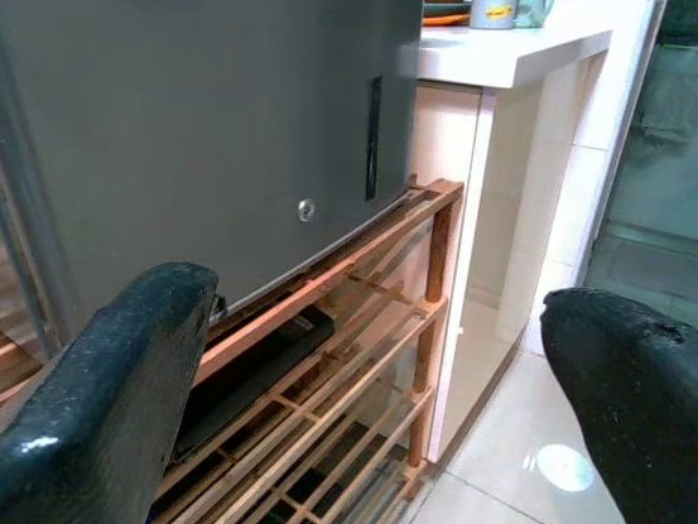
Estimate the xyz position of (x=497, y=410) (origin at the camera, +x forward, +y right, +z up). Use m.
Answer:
(1.062, 0.304, -0.304)

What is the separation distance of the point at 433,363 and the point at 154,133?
60.4 centimetres

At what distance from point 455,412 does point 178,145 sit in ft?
2.433

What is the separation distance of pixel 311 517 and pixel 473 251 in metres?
0.402

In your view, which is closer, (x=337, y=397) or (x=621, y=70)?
(x=337, y=397)

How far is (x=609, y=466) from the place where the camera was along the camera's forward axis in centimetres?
8.4

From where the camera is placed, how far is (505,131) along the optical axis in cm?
63.7

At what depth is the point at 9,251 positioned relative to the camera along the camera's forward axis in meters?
0.268

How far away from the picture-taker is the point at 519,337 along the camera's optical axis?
1.155m

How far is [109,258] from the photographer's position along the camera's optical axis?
289mm

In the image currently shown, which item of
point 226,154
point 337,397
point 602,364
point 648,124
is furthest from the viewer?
point 648,124

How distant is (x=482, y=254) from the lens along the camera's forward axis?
28.92 inches

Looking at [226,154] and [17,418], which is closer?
[17,418]

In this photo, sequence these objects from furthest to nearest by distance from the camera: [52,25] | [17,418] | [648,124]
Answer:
[648,124] > [52,25] > [17,418]

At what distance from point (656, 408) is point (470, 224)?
601 millimetres

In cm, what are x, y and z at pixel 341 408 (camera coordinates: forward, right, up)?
(57.9, -0.9, -16.4)

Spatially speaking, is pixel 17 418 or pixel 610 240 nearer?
pixel 17 418

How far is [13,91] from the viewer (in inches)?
8.85

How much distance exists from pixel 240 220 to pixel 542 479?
83.1 cm

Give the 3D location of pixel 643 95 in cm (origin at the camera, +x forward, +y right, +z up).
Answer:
(110.6, 63.5, 36.1)

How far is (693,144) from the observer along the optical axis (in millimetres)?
1092

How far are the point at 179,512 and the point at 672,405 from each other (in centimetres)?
45.3

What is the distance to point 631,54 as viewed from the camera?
907 mm
